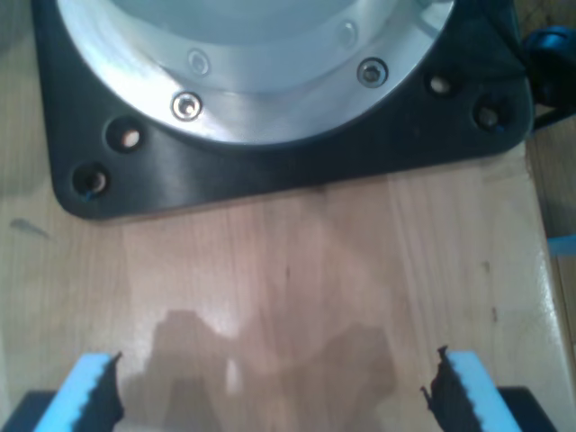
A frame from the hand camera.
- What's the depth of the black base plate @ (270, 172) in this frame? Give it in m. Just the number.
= 0.157
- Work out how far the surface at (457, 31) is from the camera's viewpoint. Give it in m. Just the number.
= 0.151
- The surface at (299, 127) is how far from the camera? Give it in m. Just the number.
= 0.151
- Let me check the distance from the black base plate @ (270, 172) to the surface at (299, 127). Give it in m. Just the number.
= 0.015
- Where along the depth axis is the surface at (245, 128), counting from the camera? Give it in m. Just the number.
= 0.152
